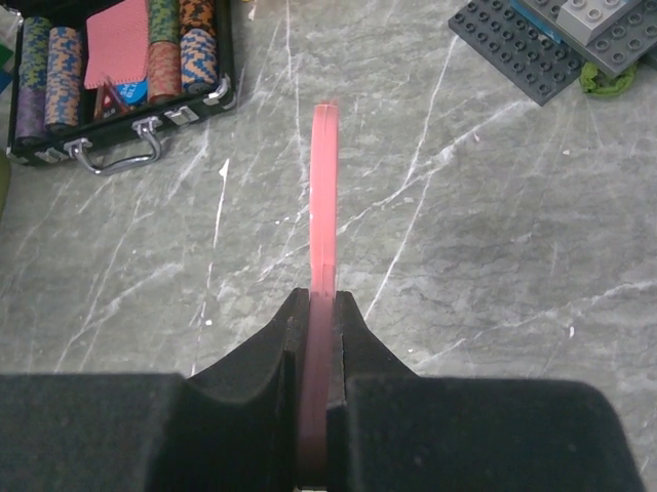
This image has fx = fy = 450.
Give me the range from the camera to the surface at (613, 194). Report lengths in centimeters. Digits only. 36.0
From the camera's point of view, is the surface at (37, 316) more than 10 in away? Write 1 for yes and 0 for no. 1
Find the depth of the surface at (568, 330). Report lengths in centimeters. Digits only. 34.8
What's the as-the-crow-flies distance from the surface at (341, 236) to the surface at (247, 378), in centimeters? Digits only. 34.9
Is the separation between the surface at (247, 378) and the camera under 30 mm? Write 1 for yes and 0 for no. 0
